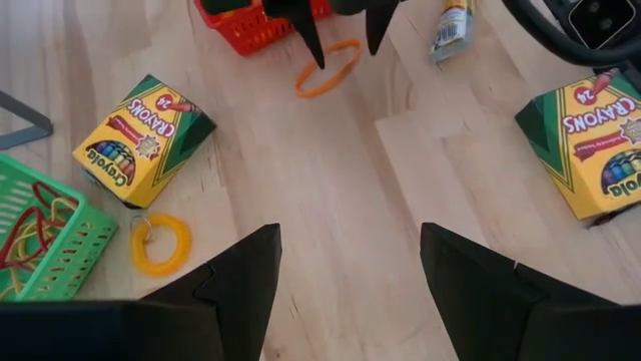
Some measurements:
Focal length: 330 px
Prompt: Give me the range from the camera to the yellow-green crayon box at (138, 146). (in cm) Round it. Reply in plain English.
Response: About 27 cm from the camera.

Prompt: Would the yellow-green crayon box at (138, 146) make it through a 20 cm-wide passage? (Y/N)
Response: Y.

